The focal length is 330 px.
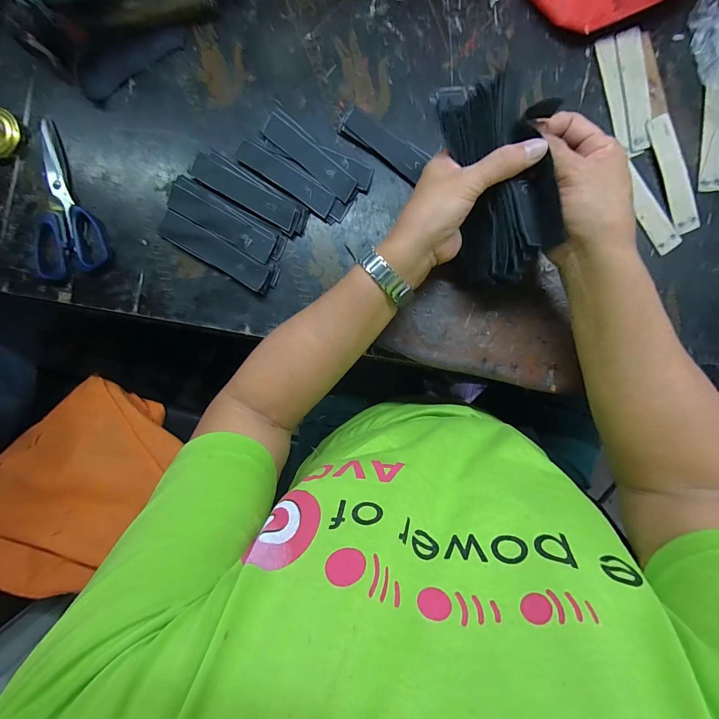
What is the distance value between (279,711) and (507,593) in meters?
0.125

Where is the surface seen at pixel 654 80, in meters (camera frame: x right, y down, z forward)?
(0.306, -0.289, 0.338)

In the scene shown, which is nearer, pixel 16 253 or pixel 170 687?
pixel 170 687

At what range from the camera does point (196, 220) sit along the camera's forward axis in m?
0.353

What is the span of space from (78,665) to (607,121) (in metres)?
0.576

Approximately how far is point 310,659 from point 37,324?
2.224 ft

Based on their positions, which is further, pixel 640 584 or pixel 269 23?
pixel 269 23

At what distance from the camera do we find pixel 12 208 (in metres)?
0.382

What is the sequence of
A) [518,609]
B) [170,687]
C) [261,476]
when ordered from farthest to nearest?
[261,476], [518,609], [170,687]

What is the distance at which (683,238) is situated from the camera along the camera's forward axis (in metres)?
0.333

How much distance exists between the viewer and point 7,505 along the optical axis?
494 mm

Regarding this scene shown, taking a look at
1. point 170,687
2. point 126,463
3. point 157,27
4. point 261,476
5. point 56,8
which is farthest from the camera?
point 126,463

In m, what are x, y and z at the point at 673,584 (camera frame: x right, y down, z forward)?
(0.193, 0.139, 0.201)

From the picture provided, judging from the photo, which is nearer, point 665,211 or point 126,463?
point 665,211

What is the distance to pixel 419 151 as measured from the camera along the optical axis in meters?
0.350

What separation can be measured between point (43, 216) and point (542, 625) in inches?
22.69

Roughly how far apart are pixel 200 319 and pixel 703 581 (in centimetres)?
45.5

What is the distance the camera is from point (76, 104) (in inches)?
14.47

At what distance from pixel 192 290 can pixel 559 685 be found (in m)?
0.420

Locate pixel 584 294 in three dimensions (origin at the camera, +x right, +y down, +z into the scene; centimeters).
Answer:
(18.0, -5.2, 26.2)

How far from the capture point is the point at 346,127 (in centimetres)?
35.2

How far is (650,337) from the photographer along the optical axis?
0.795 ft

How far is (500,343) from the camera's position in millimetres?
325
